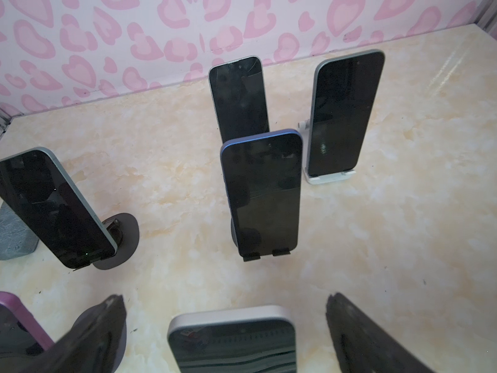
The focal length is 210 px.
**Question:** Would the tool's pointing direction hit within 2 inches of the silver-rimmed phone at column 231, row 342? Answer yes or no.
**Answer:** yes

